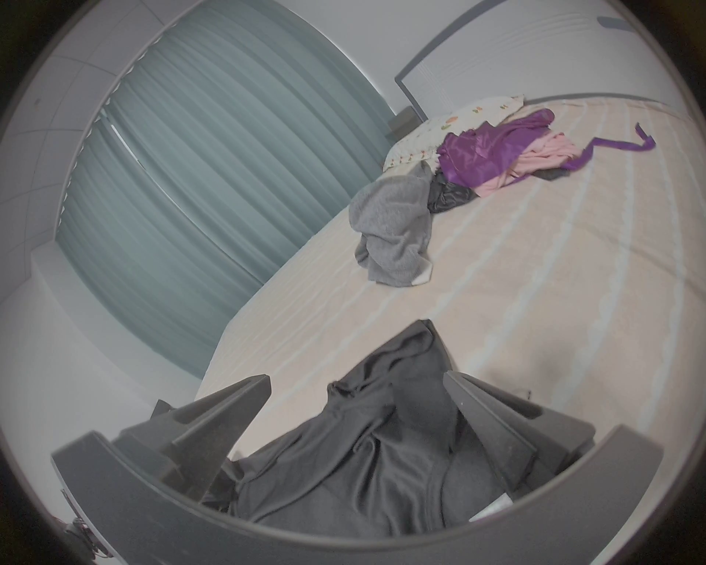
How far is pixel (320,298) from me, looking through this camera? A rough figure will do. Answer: 44 cm.
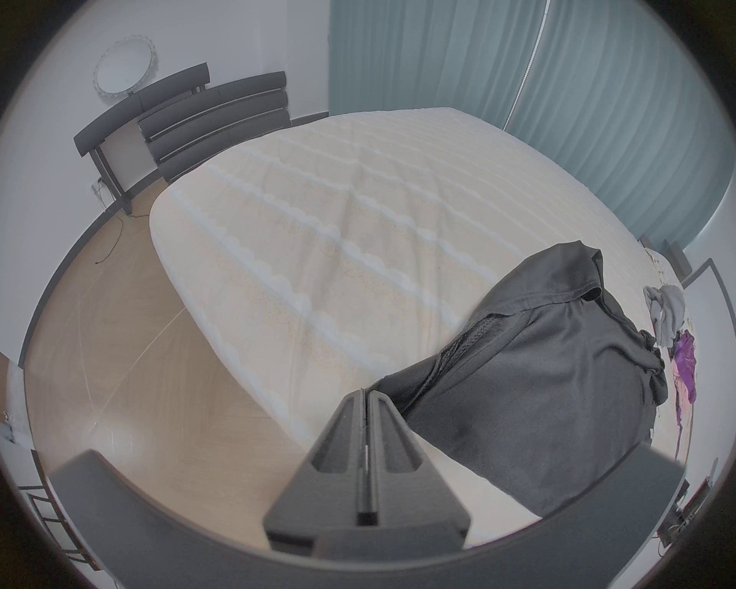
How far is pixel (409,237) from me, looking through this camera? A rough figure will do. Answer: 21 cm.
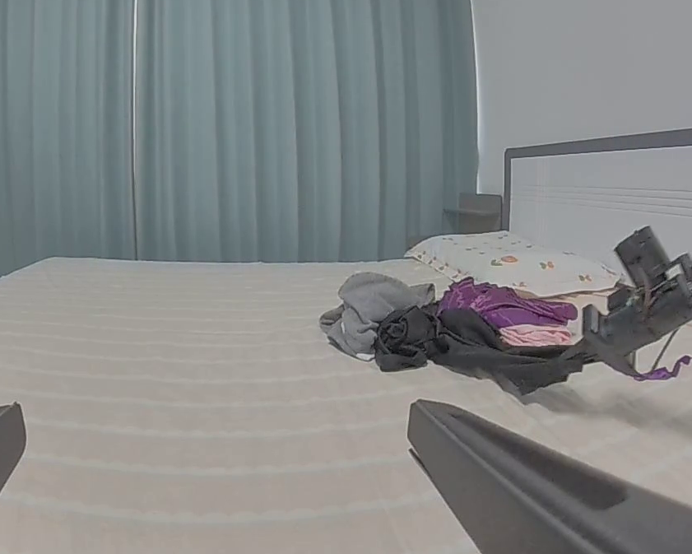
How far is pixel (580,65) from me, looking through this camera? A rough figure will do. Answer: 133 cm.
